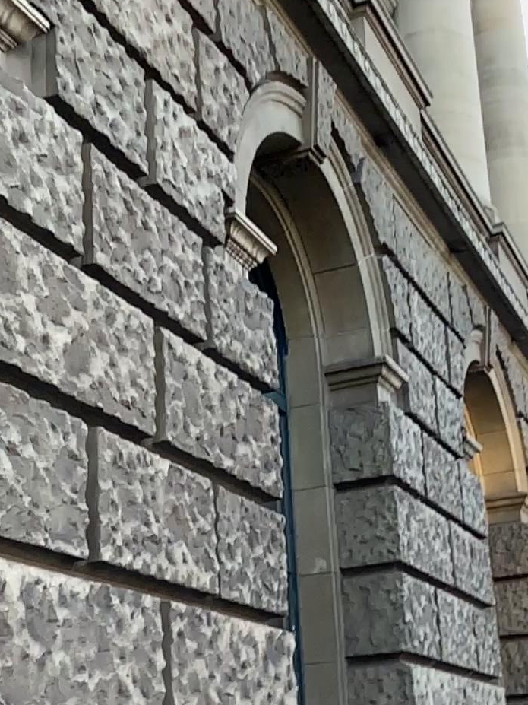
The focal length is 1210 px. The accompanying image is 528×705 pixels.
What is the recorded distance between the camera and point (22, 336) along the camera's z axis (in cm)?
358

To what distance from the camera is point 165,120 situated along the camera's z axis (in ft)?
15.8

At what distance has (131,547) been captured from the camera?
3866 mm

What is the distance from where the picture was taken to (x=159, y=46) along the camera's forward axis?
492cm

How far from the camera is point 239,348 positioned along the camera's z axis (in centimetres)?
501

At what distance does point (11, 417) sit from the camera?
11.4 feet

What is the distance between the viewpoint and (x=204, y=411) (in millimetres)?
4585

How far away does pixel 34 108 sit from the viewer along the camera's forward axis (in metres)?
3.88

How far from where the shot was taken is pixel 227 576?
449 centimetres
